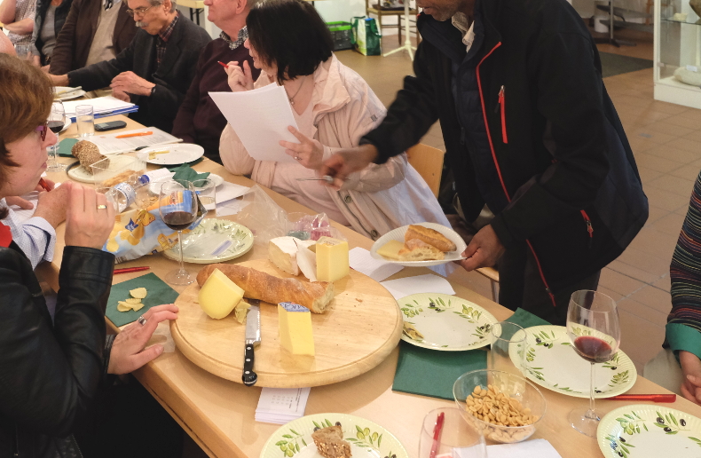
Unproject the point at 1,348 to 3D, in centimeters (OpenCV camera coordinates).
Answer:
(-59, 20, 115)

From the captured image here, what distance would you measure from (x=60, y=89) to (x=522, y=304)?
3.08 meters

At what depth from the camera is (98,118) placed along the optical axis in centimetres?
350

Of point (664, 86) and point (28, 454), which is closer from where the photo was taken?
point (28, 454)

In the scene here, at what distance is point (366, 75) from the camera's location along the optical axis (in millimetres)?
8615

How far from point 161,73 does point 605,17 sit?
7906 mm

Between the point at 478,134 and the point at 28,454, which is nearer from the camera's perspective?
the point at 28,454

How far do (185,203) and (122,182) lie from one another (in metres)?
0.63

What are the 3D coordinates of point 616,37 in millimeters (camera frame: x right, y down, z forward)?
(3745, -2701, 10044)

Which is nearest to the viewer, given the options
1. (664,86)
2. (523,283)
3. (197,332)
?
(197,332)

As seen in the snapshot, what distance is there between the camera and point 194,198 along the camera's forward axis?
1.79 m

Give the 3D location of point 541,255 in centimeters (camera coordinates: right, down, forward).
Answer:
(57, 8, 213)

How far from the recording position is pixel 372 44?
9912 millimetres

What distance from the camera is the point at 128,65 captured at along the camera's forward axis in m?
4.37

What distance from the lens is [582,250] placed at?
82.5 inches

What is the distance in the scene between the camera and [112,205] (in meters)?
1.58

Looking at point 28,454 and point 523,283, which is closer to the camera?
point 28,454

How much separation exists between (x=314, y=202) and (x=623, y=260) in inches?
82.9

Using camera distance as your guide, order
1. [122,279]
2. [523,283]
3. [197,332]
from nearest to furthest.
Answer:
[197,332], [122,279], [523,283]

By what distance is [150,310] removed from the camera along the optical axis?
156 cm

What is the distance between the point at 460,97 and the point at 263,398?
1.10 m

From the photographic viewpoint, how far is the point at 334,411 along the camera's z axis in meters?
1.36

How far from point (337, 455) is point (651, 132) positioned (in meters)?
5.75
